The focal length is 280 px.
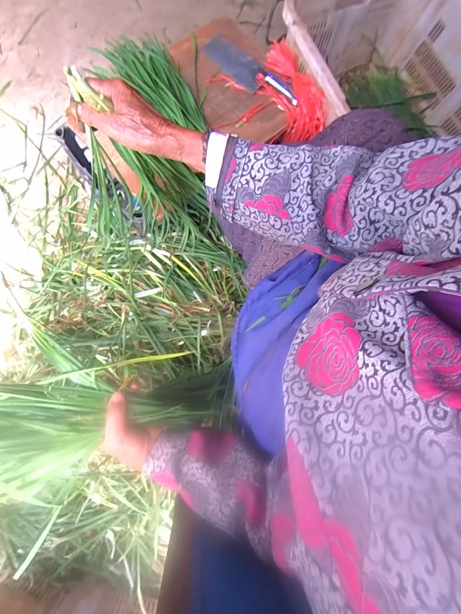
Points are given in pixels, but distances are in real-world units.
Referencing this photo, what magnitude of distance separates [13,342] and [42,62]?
40.32 inches

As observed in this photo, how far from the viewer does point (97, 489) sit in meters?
0.526

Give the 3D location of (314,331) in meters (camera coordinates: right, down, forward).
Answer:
(0.087, 0.025, 0.287)

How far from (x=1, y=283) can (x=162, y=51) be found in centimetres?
78.4

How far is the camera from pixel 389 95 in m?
0.906

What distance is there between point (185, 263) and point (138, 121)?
38.8 cm

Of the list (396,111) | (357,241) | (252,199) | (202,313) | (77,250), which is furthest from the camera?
(396,111)

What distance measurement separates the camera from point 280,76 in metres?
0.693

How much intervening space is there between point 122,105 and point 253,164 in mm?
171

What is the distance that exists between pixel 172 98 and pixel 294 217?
508mm

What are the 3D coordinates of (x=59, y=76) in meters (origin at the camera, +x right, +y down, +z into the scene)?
(-0.624, -0.843, 0.984)

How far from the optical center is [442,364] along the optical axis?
15.8 centimetres

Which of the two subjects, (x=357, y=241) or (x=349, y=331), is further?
(x=357, y=241)

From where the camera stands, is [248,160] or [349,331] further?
[248,160]

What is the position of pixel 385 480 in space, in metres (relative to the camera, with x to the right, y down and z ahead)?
(0.094, 0.105, 0.172)

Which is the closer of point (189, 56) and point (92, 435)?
point (92, 435)

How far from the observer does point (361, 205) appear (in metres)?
0.289

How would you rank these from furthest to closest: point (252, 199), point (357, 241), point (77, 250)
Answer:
point (77, 250)
point (252, 199)
point (357, 241)

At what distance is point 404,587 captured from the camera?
5.51 inches

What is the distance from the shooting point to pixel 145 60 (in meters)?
0.660

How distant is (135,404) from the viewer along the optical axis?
0.410 metres

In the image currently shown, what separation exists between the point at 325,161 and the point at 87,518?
807 millimetres

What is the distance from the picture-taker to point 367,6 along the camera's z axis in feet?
2.427
